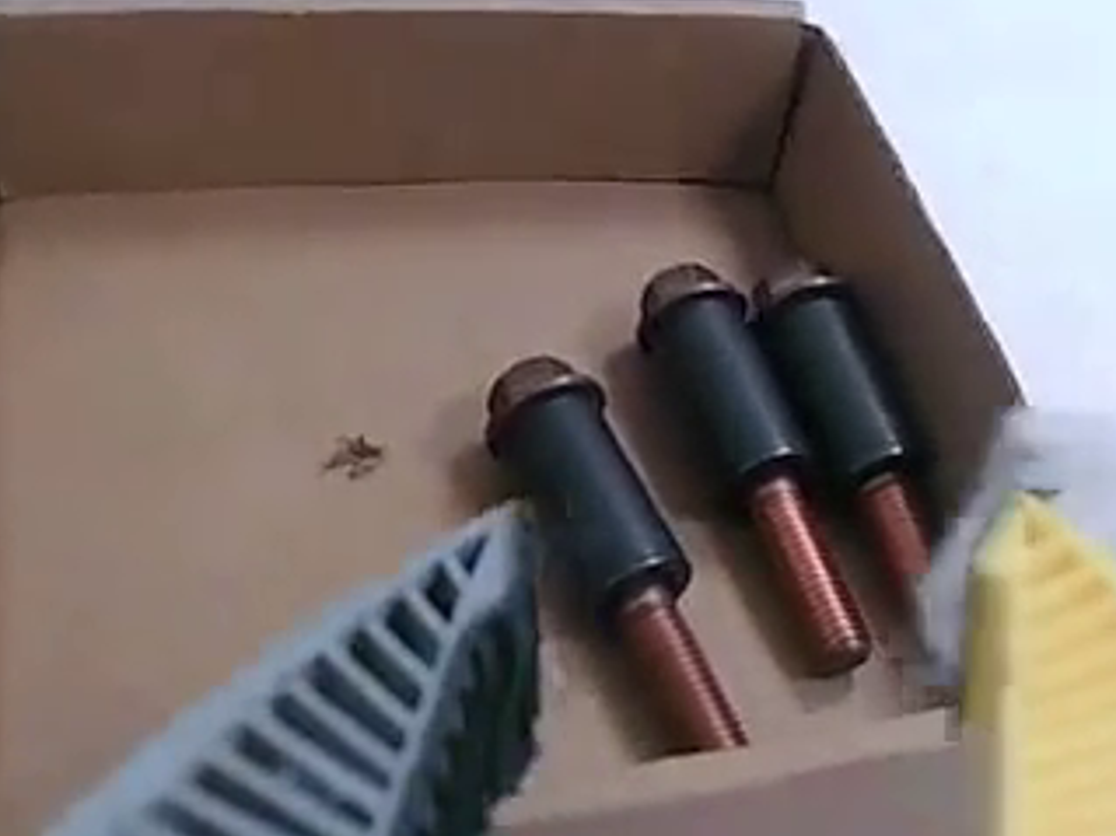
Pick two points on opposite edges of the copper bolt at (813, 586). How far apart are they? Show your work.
Physical size ≈ 3.2 cm
Endpoints: (768, 480), (849, 670)
Size in pixels = √((849 - 768)² + (670 - 480)²) = 207 px
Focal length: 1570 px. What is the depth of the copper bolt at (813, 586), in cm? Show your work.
Distance = focal length · physical size / size in pixels = 1570 · 3.2 / 207 = 24.3 cm
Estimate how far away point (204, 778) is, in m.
0.094
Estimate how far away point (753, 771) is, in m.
0.189
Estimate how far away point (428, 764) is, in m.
0.098
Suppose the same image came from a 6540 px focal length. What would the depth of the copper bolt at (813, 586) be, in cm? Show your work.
Distance = focal length · physical size / size in pixels = 6540 · 3.2 / 207 = 101.1 cm
